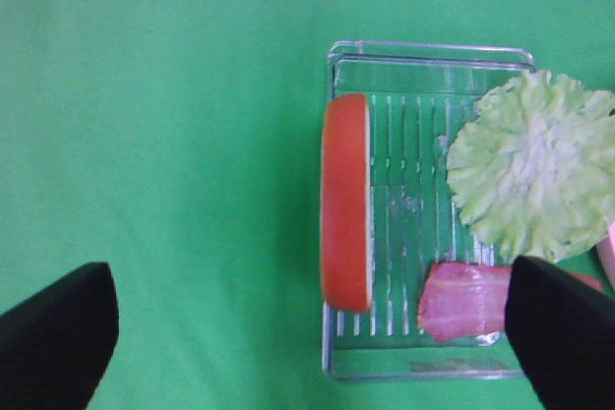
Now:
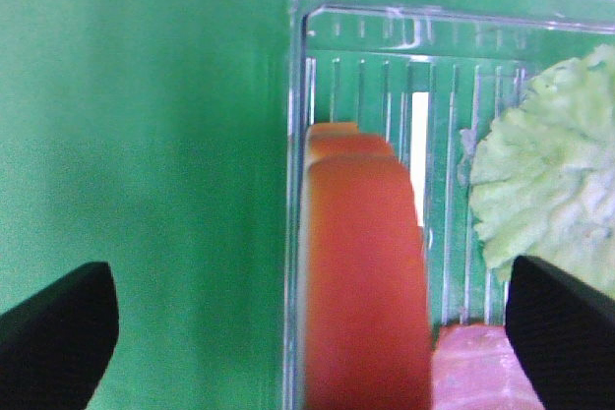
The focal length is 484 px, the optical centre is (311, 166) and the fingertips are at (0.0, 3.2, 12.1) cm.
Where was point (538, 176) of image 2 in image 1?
[488, 161]
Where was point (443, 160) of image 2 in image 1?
[428, 157]
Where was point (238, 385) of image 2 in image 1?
[299, 290]
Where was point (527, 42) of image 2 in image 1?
[473, 81]
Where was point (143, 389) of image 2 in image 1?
[245, 284]
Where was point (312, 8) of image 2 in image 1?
[337, 59]
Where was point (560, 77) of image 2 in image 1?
[492, 99]
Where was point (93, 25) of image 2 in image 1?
[226, 79]
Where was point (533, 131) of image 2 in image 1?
[482, 133]
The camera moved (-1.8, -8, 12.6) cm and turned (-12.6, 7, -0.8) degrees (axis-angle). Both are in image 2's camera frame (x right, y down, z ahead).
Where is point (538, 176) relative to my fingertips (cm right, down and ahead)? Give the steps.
In image 1: (488, 161)
Lens distortion: small
Corrected for the turn = (488, 161) rotated by (12.6, -7, 0.8) degrees = (428, 57)
Shift in y = 57 - 176 = -119 px
Pixels from centre = 57 - 166 = -109 px
Depth = (focal length * move down - pixels from centre * move ahead) / shift = (484 * (-8) - (-109) * 12.6) / (-119) = (-3872 - (-1373.4)) / (-119) = -2498.6 / (-119) = 21.0 cm
Right of the camera: about 9.7 cm
Down from the camera: about 0.4 cm
Offset = (right, down, depth) - fingertips = (9.7, 0.4, 21.0) - (0.0, 3.2, 12.1) = (9.7, -2.8, 8.9) cm
Between the fingers? no
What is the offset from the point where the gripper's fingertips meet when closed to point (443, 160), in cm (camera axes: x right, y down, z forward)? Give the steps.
In image 1: (428, 157)
Lens distortion: small
Corrected for the turn = (428, 157) rotated by (12.6, -7, 0.8) degrees = (370, 51)
Shift in y = 51 - 160 = -109 px
Pixels from centre = 51 - 166 = -115 px
Depth = (focal length * move down - pixels from centre * move ahead) / shift = (484 * (-8) - (-115) * 12.6) / (-109) = (-3872 - (-1449)) / (-109) = -2423 / (-109) = 22.2 cm
Right of the camera = (x - centre x) * depth / focal length = (443 - 311) * 22.2 / 484 = 6.1 cm
Down from the camera = (y - centre y) * depth / focal length = (160 - 166) * 22.2 / 484 = -0.3 cm
Offset = (right, down, depth) - fingertips = (6.1, -0.3, 22.2) - (0.0, 3.2, 12.1) = (6.1, -3.5, 10.1) cm
Between the fingers? no
